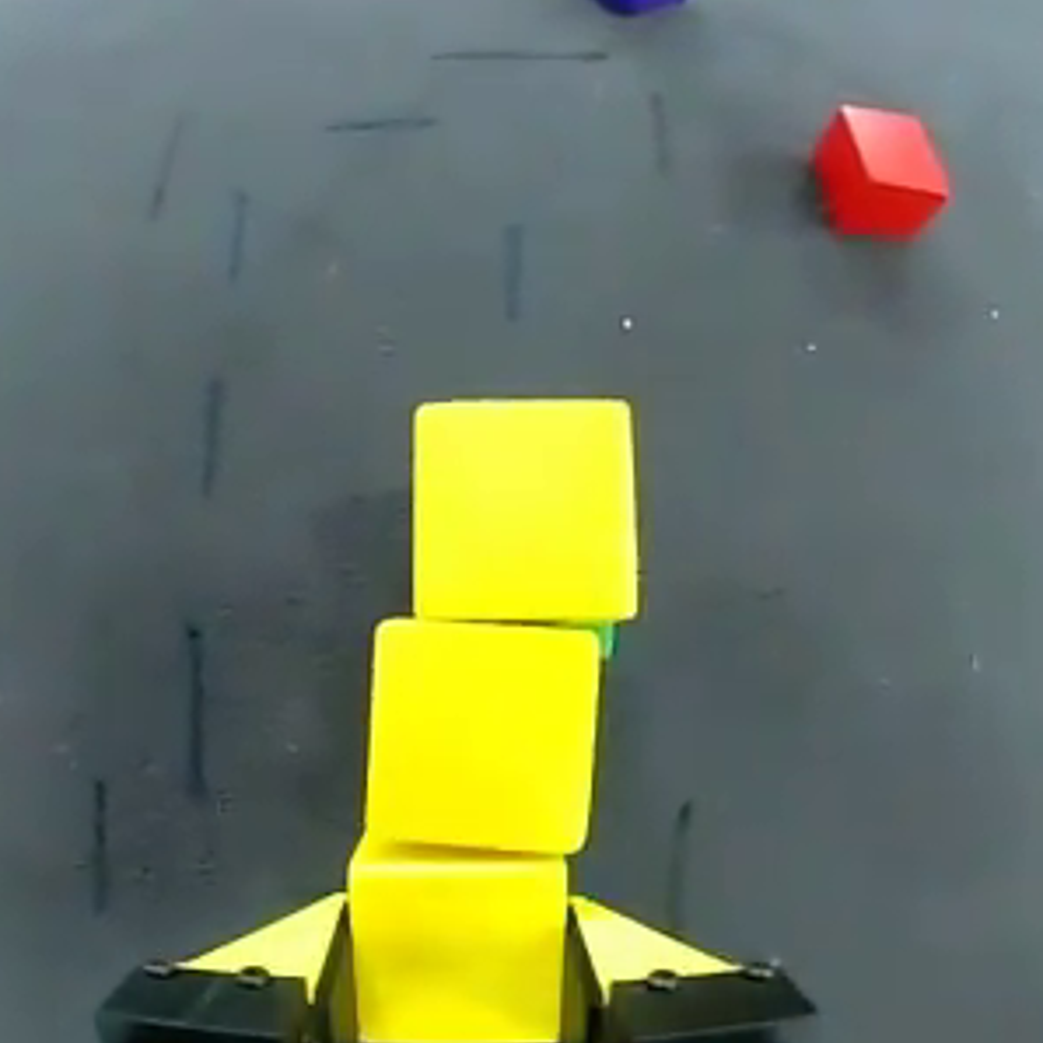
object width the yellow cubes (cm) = 3
